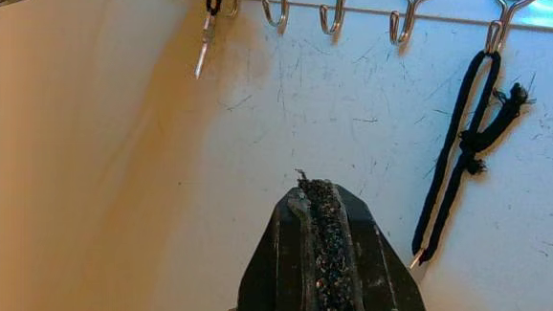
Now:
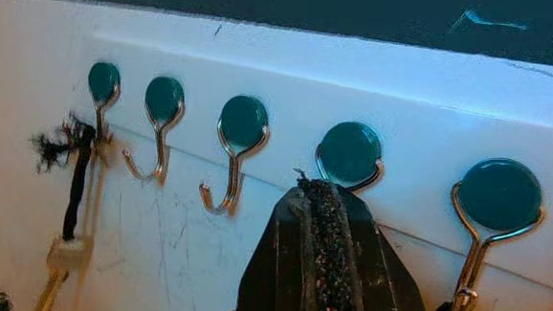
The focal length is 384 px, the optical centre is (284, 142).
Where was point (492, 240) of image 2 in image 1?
[514, 5]
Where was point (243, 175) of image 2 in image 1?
[345, 9]
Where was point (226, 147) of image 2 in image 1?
out of view
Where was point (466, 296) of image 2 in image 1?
[496, 46]
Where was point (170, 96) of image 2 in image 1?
out of view
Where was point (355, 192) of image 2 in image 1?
out of view
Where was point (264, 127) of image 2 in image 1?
out of view
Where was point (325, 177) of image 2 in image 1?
out of view
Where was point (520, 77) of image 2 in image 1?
out of view
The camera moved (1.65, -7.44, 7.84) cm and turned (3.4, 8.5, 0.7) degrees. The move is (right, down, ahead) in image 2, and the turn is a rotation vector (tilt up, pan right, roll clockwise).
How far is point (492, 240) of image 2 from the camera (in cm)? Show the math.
Same point in image 1: (514, 5)
Lens distortion: small
With the camera's turn undone = (514, 5) rotated by (-3.4, -8.5, -0.7) degrees = (438, 37)
Parallax in y = 37 − 240 = -203 px
Pixels from centre = 37 − 142 = -105 px
Depth = (focal length × move down − pixels from centre × move ahead) ÷ parallax = (384 × (-7.44) − (-105) × 7.84) ÷ (-203) = (-2856.96 − (-823.2)) ÷ (-203) = -2033.76 ÷ (-203) = 10.0 cm
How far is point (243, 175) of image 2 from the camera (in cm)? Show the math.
Same point in image 1: (345, 9)
Lens distortion: small
With the camera's turn undone = (345, 9) rotated by (-3.4, -8.5, -0.7) degrees = (285, 35)
Parallax in y = 35 − 175 = -140 px
Pixels from centre = 35 − 142 = -107 px
Depth = (focal length × move down − pixels from centre × move ahead) ÷ parallax = (384 × (-7.44) − (-107) × 7.84) ÷ (-140) = (-2856.96 − (-838.88)) ÷ (-140) = -2018.08 ÷ (-140) = 14.4 cm
